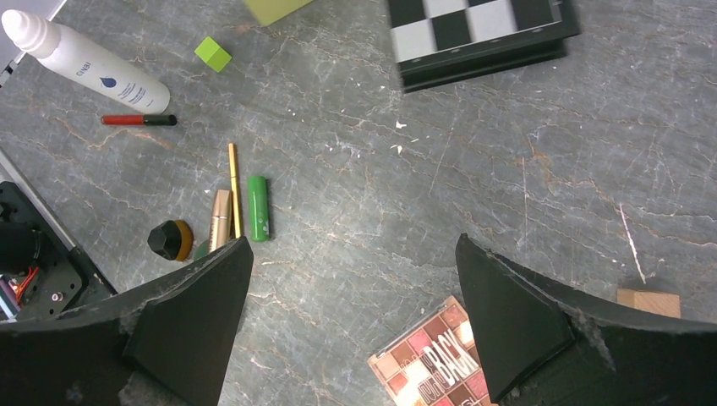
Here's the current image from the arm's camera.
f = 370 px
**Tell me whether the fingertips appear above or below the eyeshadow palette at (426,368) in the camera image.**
above

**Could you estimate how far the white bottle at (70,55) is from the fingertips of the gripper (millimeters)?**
351

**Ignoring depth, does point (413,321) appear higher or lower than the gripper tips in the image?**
lower

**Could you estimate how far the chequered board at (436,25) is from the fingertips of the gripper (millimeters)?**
273

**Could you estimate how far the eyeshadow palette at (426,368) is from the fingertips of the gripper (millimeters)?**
228

